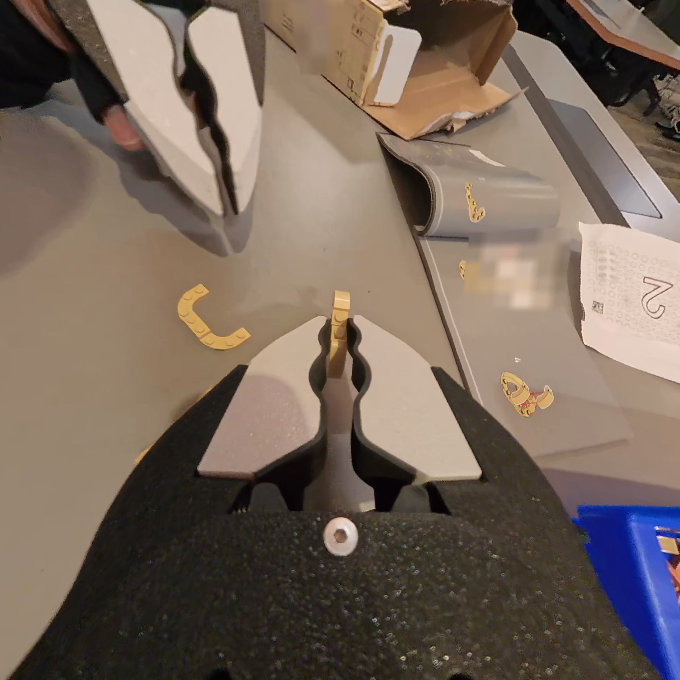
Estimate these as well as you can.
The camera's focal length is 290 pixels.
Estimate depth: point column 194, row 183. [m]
The camera is 0.146 meters from point column 194, row 183.
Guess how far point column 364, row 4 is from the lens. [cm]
25.9 centimeters or so.
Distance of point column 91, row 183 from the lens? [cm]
That's 19.8 centimeters.
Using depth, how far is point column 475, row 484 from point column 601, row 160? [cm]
Roughly 58.0 centimeters.
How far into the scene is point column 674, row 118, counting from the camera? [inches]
I'd say 132.5 inches.
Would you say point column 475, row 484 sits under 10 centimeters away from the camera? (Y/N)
Y
